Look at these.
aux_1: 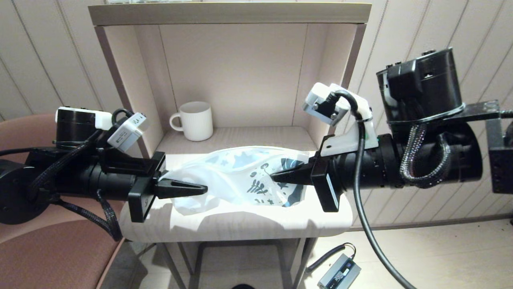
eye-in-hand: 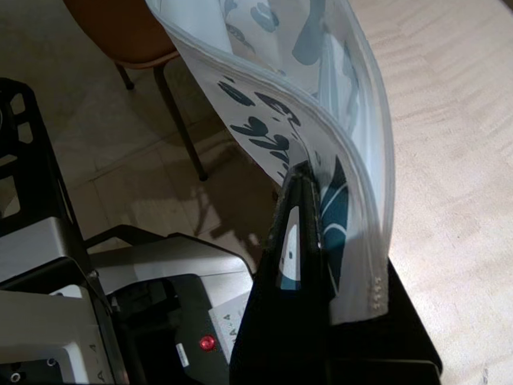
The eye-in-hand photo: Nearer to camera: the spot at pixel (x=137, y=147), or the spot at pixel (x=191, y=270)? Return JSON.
{"estimate": "spot at pixel (x=191, y=270)"}
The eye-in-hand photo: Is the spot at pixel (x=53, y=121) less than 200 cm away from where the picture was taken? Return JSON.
{"estimate": true}
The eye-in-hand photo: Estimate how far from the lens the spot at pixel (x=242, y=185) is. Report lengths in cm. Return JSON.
{"estimate_cm": 110.6}
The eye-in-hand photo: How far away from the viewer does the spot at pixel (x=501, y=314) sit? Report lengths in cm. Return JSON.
{"estimate_cm": 20.5}
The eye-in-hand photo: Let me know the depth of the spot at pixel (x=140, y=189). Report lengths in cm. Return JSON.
{"estimate_cm": 114.9}
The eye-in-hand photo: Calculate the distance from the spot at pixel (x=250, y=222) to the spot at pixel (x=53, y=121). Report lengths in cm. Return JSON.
{"estimate_cm": 74.7}
